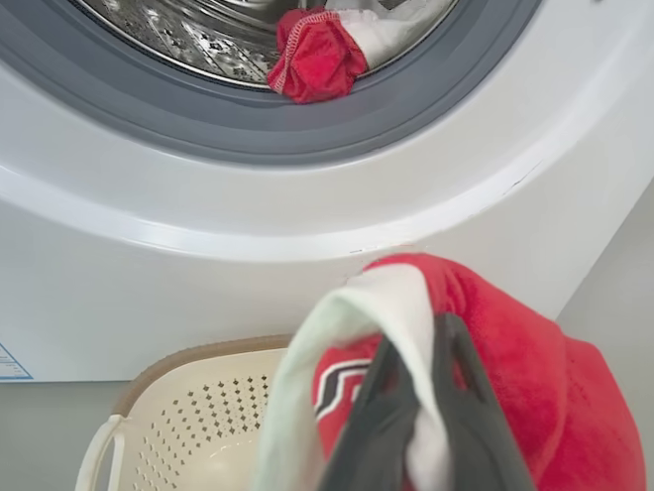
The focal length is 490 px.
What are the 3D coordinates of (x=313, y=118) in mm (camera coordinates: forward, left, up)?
(347, 8, 86)

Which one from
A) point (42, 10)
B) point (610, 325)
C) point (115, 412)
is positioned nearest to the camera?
point (42, 10)

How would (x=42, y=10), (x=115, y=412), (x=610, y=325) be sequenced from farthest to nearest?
(x=610, y=325)
(x=115, y=412)
(x=42, y=10)

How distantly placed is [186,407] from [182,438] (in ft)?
0.13

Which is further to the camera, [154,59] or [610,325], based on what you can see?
[610,325]

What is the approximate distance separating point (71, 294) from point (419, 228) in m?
0.28

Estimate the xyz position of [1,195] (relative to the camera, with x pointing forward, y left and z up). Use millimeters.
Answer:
(355, 201, 30)

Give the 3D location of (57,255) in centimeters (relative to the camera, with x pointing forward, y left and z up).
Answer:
(39.4, 18.9, -0.8)

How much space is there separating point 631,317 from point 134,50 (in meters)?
0.68

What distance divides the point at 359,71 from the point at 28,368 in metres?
0.41

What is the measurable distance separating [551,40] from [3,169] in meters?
0.35

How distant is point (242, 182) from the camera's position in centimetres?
36.7

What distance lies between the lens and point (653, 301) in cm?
66.7

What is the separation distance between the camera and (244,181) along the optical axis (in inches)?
14.40

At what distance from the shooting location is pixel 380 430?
7.1cm

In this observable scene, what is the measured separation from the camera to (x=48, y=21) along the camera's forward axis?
0.32 m

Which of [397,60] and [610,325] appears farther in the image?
[610,325]

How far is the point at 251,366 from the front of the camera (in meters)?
0.46

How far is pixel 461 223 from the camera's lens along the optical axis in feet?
1.20

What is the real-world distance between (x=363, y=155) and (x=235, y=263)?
0.13 m

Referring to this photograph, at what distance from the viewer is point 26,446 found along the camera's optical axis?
0.52 meters

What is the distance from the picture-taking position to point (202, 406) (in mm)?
477
